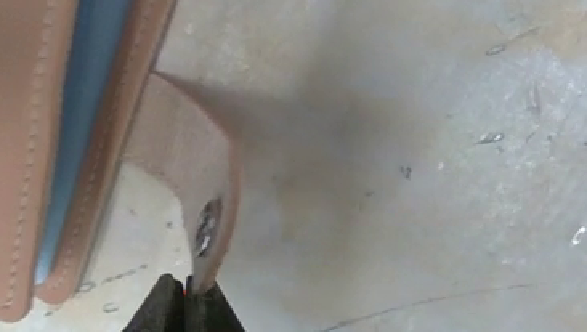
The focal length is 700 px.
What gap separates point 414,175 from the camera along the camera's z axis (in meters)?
0.148

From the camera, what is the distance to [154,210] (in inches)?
6.20

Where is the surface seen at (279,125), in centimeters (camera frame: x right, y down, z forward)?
(-0.3, -0.8, 14.9)

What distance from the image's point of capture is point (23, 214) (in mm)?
130

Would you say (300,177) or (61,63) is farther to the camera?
(300,177)

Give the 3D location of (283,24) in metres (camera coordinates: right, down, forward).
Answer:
(-0.003, -0.028, 0.142)

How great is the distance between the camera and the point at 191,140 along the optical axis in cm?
15.0

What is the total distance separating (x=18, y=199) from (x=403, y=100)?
79 millimetres

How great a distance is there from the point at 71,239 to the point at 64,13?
63 millimetres

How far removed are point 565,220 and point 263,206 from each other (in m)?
0.062

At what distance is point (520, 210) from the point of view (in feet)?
0.484

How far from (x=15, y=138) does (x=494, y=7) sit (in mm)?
94

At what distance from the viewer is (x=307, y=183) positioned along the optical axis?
15.1 cm

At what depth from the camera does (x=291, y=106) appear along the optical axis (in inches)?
5.79

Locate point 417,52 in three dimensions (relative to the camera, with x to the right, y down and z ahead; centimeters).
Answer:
(2.4, -2.2, 14.1)

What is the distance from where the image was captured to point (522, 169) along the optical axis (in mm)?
145

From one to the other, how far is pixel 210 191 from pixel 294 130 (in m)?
0.022

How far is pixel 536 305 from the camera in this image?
6.02 inches

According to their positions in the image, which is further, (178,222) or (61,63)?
(178,222)
